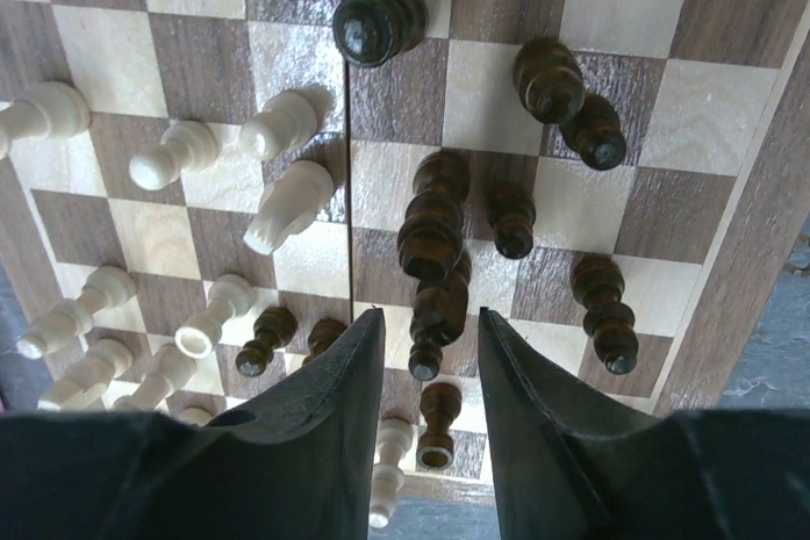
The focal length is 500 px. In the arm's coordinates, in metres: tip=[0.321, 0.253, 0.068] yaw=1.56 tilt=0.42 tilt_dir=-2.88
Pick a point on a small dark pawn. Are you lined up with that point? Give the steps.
Small dark pawn: at (382, 16)
Spot straight below the gripper: (430, 321)
Error right in the picture: about -0.005 m
Error up in the picture: about 0.083 m
Picture right, in the arm's axes = (cos(yaw), sin(yaw)) = (cos(1.56), sin(1.56)) = (0.011, 1.000)
Picture up, in the arm's axes = (-sin(yaw), cos(yaw)) = (-1.000, 0.011)
Move = error right * picture right + error up * picture up = -0.005 * (0.011, 1.000) + 0.083 * (-1.000, 0.011) = (-0.083, -0.004) m
Goal = tip + move = (0.321, 0.253) + (-0.083, -0.004) = (0.238, 0.249) m
Distance to move = sqrt((-0.083)^2 + (-0.004)^2) = 0.083 m
Lined up (within 0.02 m)? 0.083 >= 0.02, so no
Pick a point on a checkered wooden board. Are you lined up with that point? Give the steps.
Checkered wooden board: at (173, 51)
Spot straight below the gripper: (430, 321)
Error right in the picture: about -0.079 m
Error up in the picture: about 0.073 m
Picture right, in the arm's axes = (cos(yaw), sin(yaw)) = (cos(1.56), sin(1.56)) = (0.011, 1.000)
Picture up, in the arm's axes = (-sin(yaw), cos(yaw)) = (-1.000, 0.011)
Move = error right * picture right + error up * picture up = -0.079 * (0.011, 1.000) + 0.073 * (-1.000, 0.011) = (-0.074, -0.078) m
Goal = tip + move = (0.321, 0.253) + (-0.074, -0.078) = (0.247, 0.175) m
Distance to move = sqrt((-0.074)^2 + (-0.078)^2) = 0.108 m
Lined up (within 0.02 m)? 0.108 >= 0.02, so no
